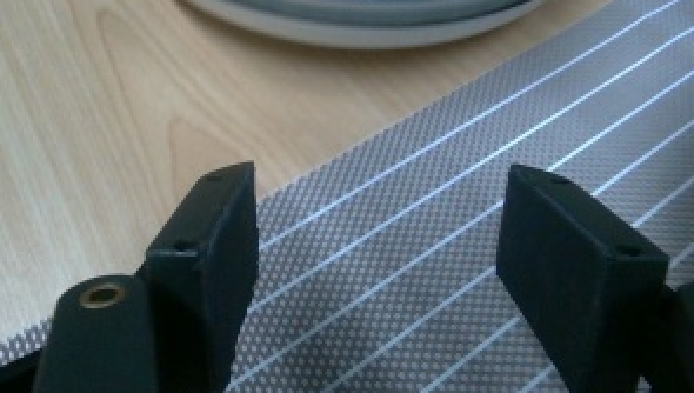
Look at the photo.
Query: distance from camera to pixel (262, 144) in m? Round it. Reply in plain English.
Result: Looking through the camera, pixel (262, 144) is about 0.15 meters away.
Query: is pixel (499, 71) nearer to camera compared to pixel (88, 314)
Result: No
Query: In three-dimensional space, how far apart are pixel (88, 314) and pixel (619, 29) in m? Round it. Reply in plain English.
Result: The vector from pixel (88, 314) to pixel (619, 29) has a length of 0.19 meters.
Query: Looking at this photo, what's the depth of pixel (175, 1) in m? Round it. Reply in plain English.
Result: Pixel (175, 1) is at a depth of 0.18 meters.
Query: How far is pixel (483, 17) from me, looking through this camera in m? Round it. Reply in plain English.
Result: Pixel (483, 17) is at a depth of 0.14 meters.
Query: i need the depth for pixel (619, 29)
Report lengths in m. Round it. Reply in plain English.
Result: The estimated depth of pixel (619, 29) from the camera is 0.18 meters.
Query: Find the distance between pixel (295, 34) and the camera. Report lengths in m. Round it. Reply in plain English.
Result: From where the picture was taken, pixel (295, 34) is about 0.14 meters away.
